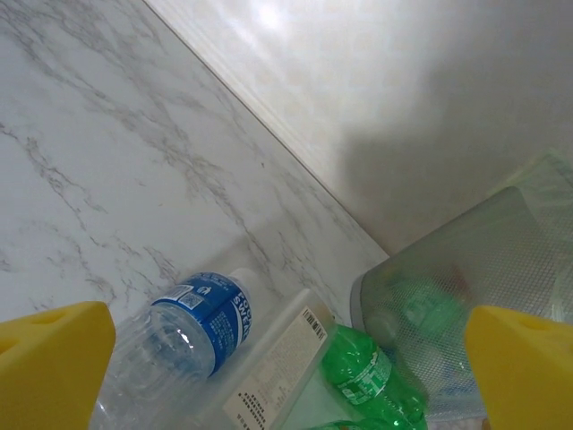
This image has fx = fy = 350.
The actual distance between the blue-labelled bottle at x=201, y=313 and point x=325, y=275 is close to 27 cm.
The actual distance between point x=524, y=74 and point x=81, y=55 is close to 53 cm.
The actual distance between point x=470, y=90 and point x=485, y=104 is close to 3 cm.
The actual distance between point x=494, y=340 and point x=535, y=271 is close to 29 cm.
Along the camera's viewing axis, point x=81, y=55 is 35 cm out.
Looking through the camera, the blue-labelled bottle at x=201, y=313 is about 22 cm away.
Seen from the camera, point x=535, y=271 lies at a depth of 32 cm.
